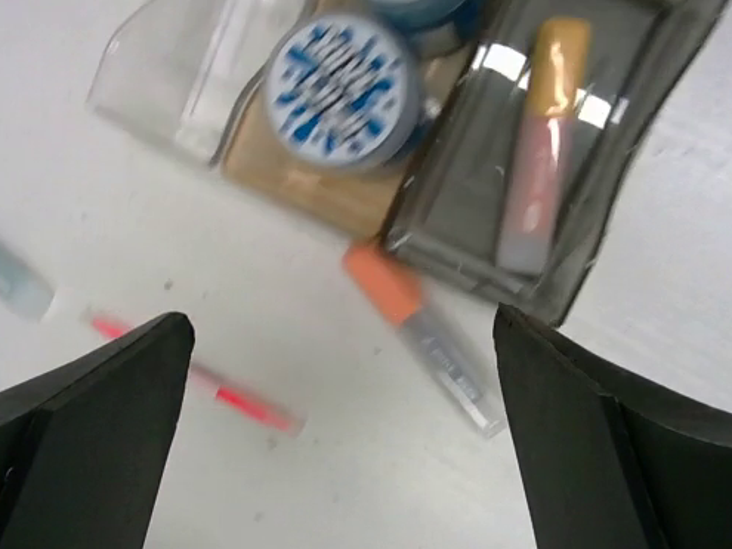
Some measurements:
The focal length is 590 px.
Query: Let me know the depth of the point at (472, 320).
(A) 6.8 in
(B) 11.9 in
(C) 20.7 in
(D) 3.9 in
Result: B
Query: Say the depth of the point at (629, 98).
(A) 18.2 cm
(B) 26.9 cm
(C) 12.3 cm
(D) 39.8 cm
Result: B
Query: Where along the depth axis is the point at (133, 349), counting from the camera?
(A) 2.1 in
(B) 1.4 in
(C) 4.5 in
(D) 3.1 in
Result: C
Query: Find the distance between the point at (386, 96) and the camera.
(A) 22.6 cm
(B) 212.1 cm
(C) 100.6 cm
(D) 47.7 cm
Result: A
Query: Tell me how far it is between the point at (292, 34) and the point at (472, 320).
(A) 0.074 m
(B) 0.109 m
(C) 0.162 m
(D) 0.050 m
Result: C
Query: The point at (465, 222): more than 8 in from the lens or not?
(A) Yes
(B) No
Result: A
